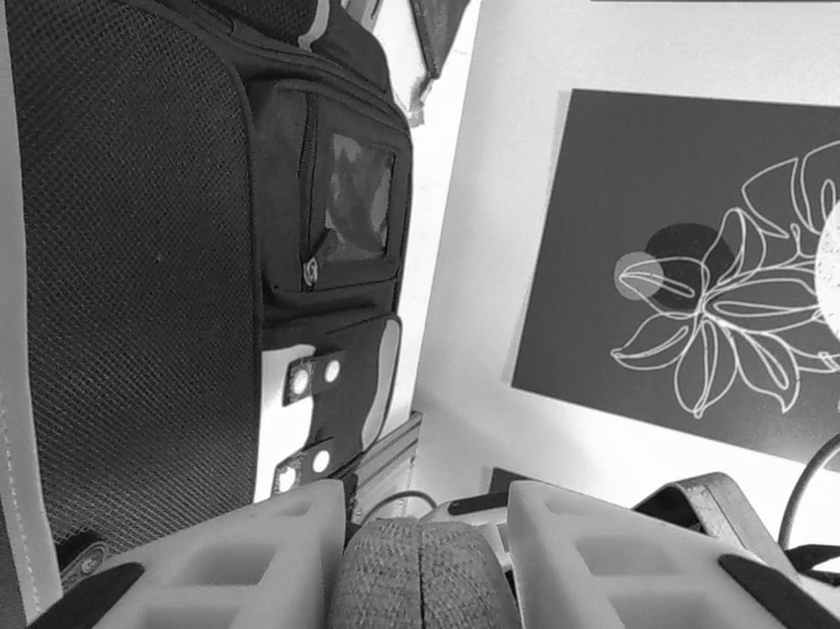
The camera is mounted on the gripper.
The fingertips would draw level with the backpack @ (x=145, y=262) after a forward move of 4.0 inches.
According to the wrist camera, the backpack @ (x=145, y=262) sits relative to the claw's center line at 0.3 inches up.
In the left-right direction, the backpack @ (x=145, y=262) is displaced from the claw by 3.9 inches to the left.
